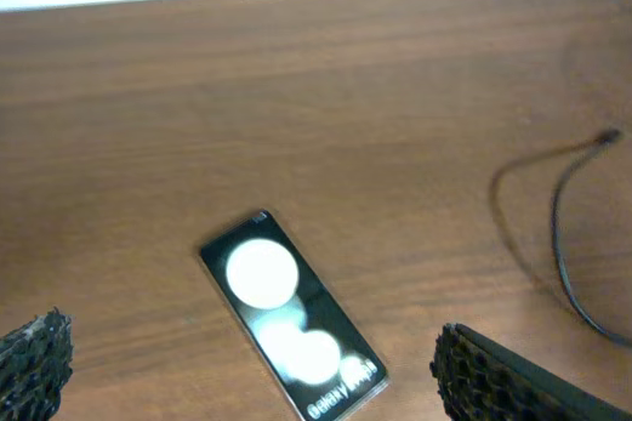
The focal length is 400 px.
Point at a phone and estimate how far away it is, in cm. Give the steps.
Location: (323, 360)
Edge pixels: (255, 345), (328, 292)
Size in pixels = sqrt((328 - 255)^2 + (345 - 292)^2) = 90 px
Actual size: about 7.1 cm
Depth = focal length * actual size / size in pixels = 400 * 7.1 / 90 = 31.6 cm
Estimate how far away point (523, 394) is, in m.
0.069
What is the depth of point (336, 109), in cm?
41.2
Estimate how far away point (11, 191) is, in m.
0.354
